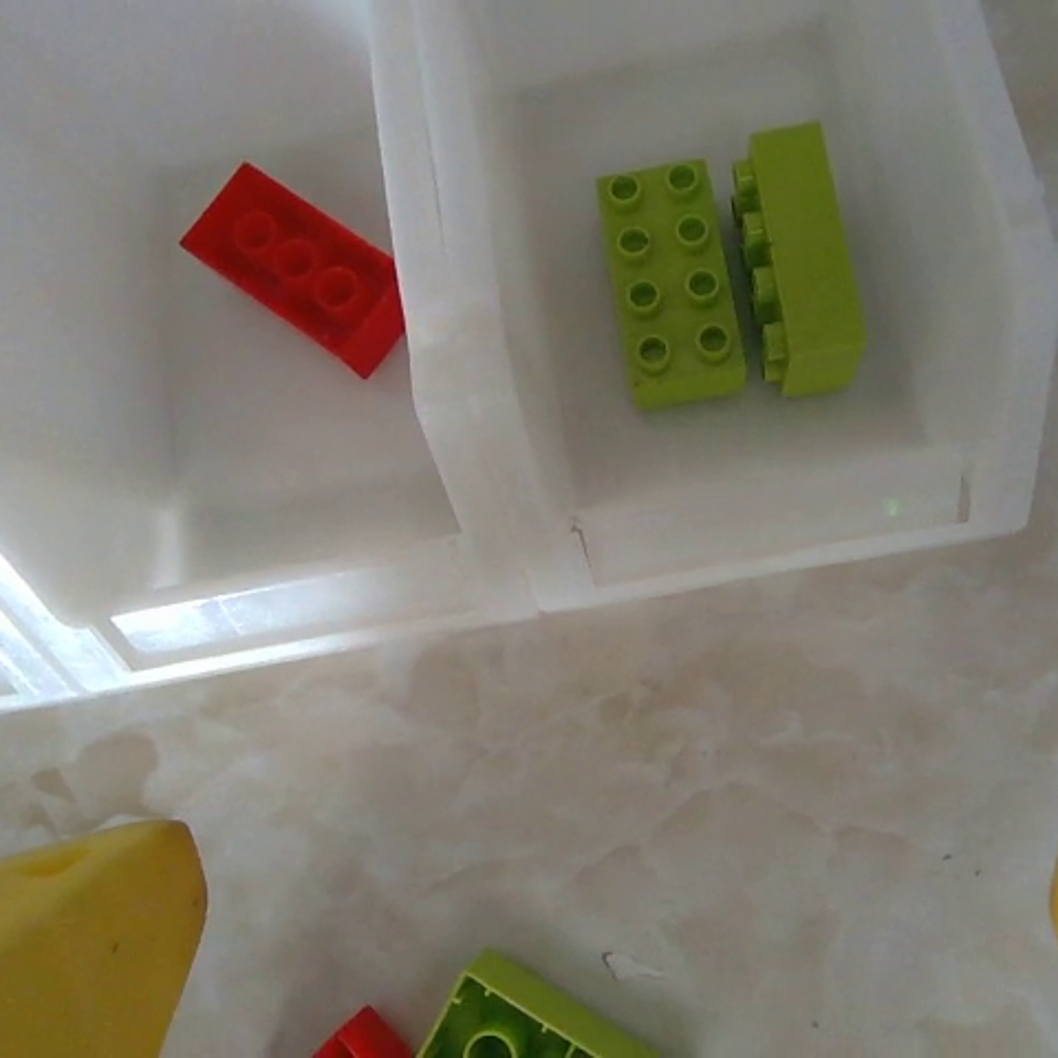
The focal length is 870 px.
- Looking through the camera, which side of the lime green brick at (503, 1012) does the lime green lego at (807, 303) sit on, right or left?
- Right.
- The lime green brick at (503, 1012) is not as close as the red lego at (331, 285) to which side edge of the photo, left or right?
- Left.
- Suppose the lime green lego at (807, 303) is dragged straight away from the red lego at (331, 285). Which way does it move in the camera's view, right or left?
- Right.
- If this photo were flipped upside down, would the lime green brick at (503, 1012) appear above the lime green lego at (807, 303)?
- Yes.
